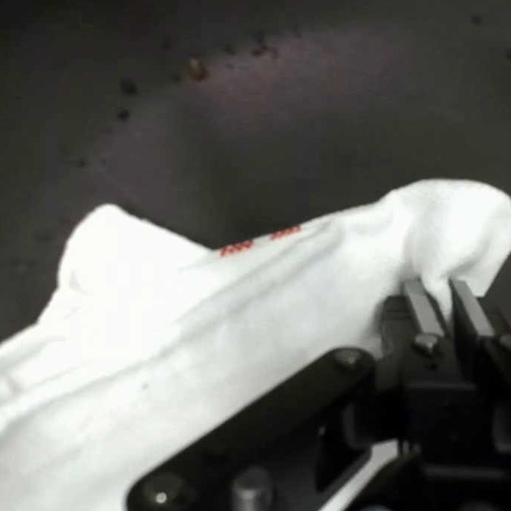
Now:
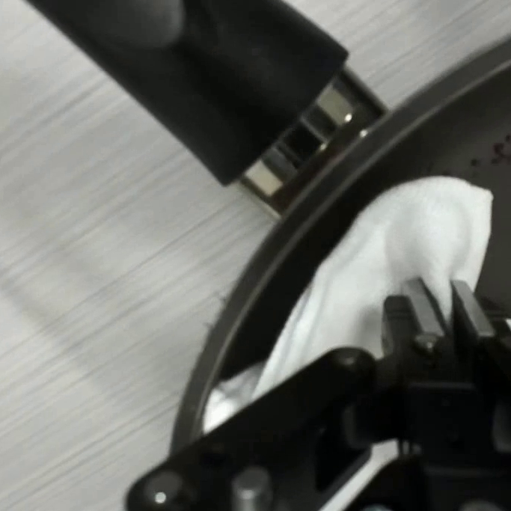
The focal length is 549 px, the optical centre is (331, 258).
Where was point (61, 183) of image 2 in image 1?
out of view
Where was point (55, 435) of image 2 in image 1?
out of view
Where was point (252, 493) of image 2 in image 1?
on the gripper
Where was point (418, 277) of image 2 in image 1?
moved
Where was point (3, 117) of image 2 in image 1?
out of view
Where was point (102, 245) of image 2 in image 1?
out of view
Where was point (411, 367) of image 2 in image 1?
on the gripper
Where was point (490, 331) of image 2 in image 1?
on the gripper
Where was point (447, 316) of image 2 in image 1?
on the gripper
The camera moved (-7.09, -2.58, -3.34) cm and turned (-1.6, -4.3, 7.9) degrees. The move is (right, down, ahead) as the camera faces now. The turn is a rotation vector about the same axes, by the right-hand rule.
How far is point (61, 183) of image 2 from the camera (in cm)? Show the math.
Same point in image 1: out of view, so can't triangulate
Estimated depth ~ 17.7 cm
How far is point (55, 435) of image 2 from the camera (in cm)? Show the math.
Same point in image 1: out of view, so can't triangulate
Estimated depth ~ 20.9 cm
